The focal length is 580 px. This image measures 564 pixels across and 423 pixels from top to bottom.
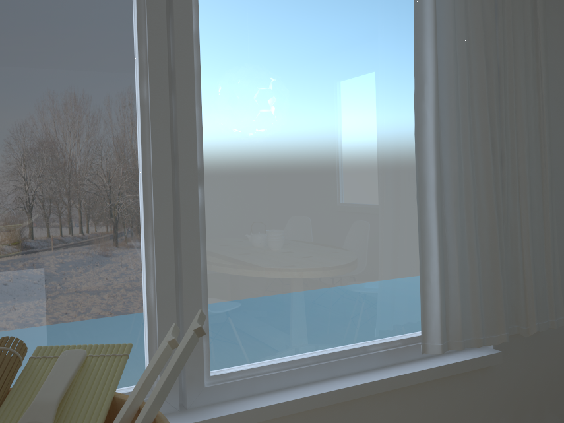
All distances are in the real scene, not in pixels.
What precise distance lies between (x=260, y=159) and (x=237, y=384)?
796 millimetres

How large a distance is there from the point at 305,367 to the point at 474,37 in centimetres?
146

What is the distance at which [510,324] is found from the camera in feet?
8.05

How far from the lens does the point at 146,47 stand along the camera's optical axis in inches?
74.4

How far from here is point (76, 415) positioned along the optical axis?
61 cm

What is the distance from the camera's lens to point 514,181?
245 cm

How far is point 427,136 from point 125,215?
3.87 ft

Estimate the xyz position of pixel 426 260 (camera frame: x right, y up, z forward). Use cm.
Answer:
(57, -19, 229)

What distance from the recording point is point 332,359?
226 centimetres

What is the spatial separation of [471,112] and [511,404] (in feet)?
4.29

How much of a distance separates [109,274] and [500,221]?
60.2 inches

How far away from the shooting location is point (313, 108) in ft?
7.19

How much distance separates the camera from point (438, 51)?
2297 mm

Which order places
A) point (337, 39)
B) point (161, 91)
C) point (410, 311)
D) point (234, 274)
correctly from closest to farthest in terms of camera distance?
point (161, 91) → point (234, 274) → point (337, 39) → point (410, 311)

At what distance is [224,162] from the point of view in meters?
2.04

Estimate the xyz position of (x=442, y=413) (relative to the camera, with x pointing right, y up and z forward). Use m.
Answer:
(0.66, -0.83, 2.42)

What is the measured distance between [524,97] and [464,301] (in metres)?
0.91

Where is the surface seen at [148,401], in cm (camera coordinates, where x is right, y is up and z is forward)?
(-13, -19, 58)

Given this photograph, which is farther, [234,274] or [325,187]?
[325,187]

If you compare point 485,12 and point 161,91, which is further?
point 485,12

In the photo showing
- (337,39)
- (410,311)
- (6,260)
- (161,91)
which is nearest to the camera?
(6,260)

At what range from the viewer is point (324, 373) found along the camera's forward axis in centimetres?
222
